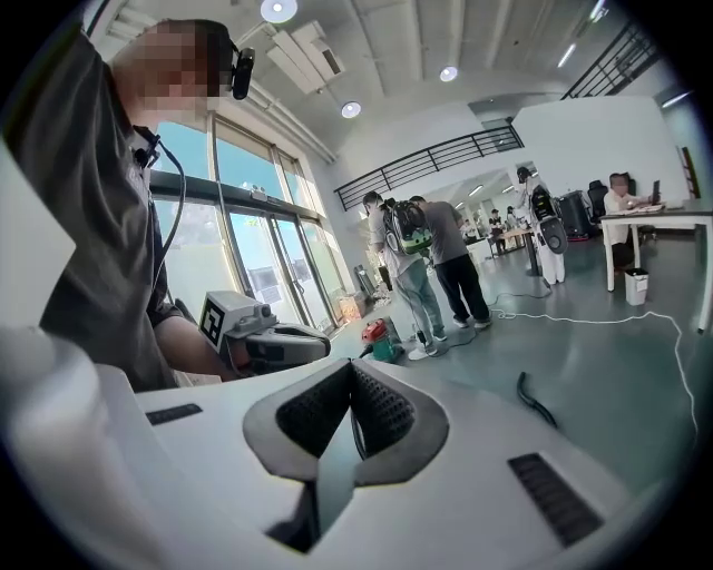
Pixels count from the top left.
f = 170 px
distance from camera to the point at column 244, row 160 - 234 cm
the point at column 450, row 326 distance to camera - 186 cm
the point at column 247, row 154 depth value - 244 cm
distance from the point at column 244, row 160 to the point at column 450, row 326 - 422 cm
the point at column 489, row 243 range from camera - 414 cm
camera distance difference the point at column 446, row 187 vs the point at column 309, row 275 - 96 cm
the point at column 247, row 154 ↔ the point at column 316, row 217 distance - 207 cm
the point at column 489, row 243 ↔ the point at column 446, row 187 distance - 208 cm
